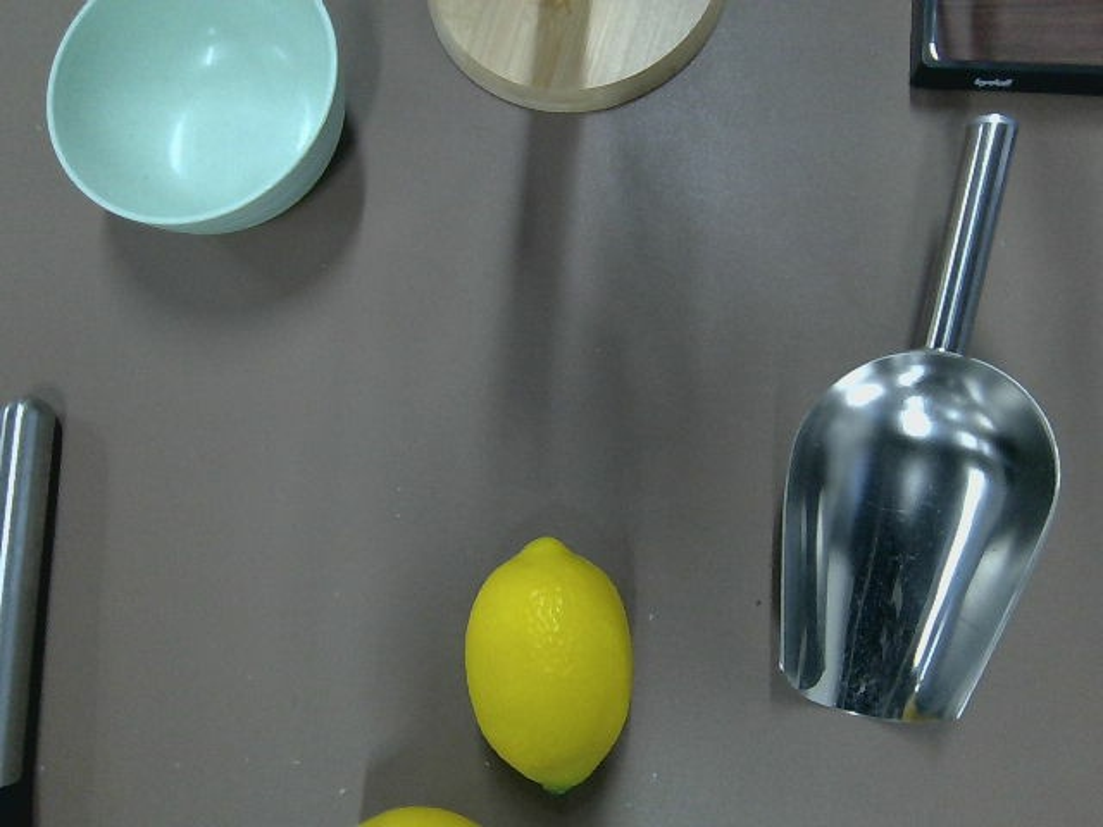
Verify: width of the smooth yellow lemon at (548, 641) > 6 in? no
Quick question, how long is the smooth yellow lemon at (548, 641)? 4 in
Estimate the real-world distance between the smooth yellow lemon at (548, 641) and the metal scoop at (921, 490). 6 in
